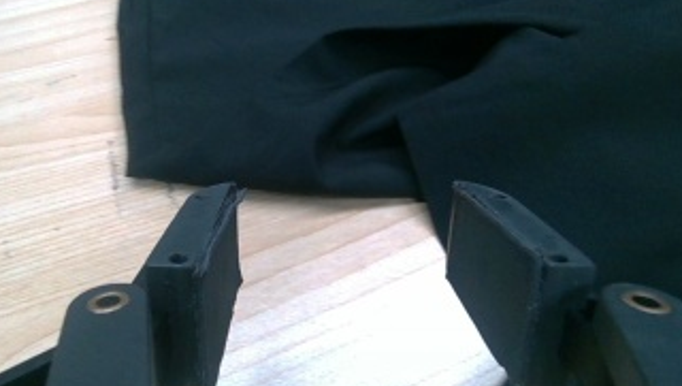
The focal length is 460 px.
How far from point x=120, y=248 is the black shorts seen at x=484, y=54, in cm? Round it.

19 cm

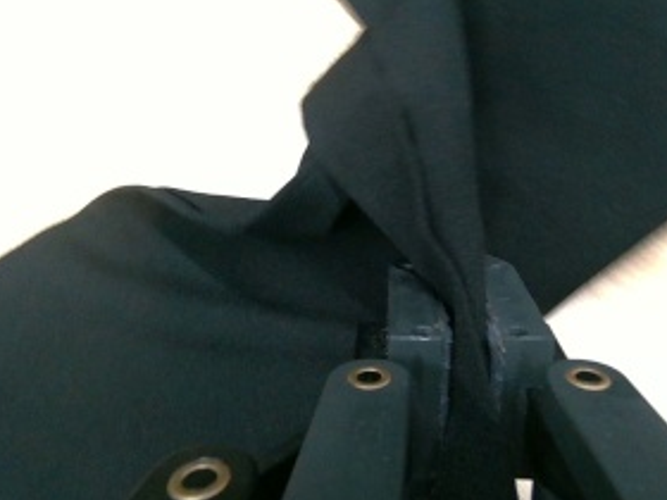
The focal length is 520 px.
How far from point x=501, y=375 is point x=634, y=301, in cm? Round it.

7 cm

